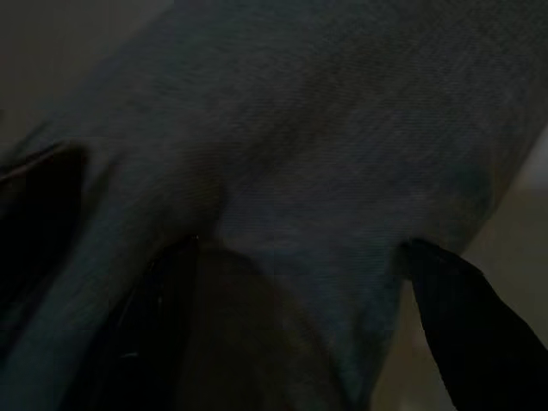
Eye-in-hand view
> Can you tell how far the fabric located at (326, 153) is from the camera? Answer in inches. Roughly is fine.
4 in
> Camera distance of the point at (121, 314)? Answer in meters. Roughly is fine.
0.08 m
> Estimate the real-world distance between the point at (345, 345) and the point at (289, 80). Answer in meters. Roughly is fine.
0.08 m
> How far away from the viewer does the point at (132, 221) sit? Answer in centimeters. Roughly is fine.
9 cm
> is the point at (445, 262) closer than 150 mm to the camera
yes
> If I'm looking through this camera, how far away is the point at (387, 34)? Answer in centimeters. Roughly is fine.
10 cm
